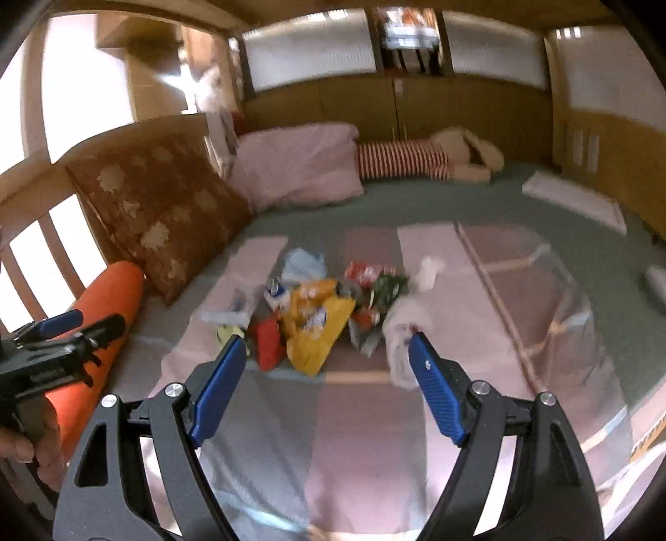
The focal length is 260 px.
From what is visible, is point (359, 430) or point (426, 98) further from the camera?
point (426, 98)

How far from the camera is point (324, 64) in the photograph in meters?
1.070

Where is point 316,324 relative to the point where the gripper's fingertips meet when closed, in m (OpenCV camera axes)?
(-0.016, 0.025, 0.161)

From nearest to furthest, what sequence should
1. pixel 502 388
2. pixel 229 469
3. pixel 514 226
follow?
pixel 229 469, pixel 502 388, pixel 514 226

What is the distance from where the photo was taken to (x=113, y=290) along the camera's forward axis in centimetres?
38.5

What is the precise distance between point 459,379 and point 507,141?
5.216 feet

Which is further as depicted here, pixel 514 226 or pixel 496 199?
pixel 496 199

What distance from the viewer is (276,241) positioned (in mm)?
660

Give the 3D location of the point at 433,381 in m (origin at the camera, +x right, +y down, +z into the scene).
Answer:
(0.040, 0.043, 0.087)

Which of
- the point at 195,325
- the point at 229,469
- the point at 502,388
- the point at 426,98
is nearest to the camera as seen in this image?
the point at 229,469

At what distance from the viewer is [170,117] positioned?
66.4 centimetres

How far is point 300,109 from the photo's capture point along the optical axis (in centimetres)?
117.1

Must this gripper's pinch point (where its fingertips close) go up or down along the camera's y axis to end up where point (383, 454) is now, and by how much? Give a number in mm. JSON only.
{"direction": "down", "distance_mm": 158}

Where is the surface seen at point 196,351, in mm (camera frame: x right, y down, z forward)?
(-225, 136, 375)

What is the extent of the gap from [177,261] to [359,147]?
850mm

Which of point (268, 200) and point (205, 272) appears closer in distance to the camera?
point (205, 272)

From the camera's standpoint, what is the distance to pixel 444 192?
0.792 meters

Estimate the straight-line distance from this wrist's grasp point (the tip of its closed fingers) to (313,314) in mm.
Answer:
171

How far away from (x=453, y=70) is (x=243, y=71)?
3.879 ft

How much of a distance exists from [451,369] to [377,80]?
1.414m

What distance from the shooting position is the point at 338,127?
3.167 ft

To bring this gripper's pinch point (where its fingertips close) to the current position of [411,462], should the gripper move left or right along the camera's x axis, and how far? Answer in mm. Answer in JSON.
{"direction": "right", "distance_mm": 83}

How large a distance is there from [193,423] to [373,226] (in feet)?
2.061

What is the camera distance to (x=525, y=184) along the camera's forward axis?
78.6cm

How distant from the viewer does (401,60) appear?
1.057 meters

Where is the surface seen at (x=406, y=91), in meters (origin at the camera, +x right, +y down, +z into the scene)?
(0.394, -0.927, 1.051)

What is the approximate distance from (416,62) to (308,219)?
1229 millimetres
